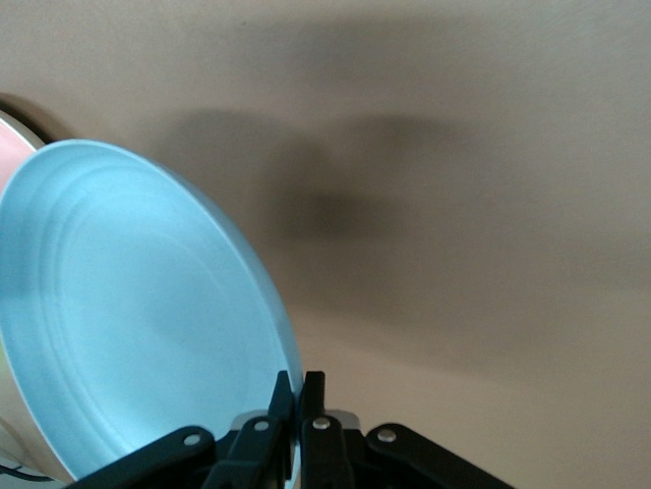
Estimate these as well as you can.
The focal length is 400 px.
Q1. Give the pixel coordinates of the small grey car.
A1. not in view

Q2. Which is nearer in depth, pixel (480, 95) or pixel (426, 240)?
A2. pixel (480, 95)

Q3. For this image, determine the depth of the light blue plate @ (132, 316). A rough figure will do.
A3. about 18 cm

